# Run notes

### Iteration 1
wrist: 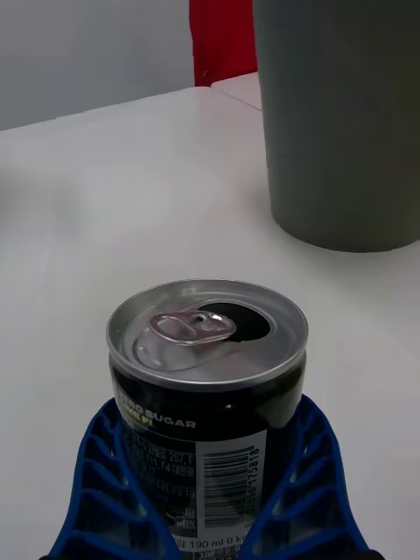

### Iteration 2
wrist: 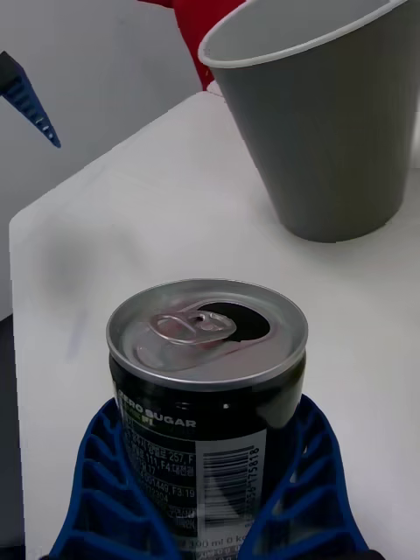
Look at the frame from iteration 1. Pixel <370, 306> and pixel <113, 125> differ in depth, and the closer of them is pixel <370, 306>.
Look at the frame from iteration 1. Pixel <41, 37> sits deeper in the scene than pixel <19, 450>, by 52.9 centimeters.

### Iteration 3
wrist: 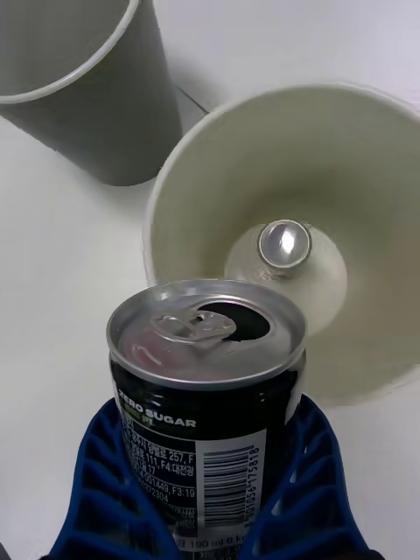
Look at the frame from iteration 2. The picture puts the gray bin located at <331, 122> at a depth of 28.4 centimeters.

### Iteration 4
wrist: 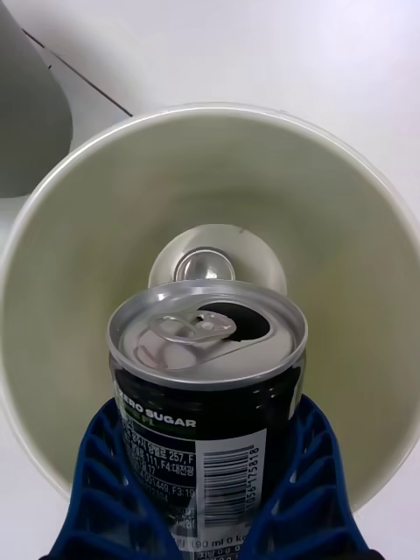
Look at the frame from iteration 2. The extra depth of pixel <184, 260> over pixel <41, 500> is 15.4 centimeters.
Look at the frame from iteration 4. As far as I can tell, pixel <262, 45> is 37.1 centimeters from the camera.
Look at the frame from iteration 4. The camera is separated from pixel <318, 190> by 19.3 centimeters.
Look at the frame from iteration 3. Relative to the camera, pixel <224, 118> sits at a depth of 23.5 centimeters.
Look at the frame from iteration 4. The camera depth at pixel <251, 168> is 20.3 centimeters.
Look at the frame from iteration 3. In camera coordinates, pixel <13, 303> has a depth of 48.1 centimeters.
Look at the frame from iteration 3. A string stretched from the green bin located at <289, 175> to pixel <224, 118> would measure 12.0 centimeters.
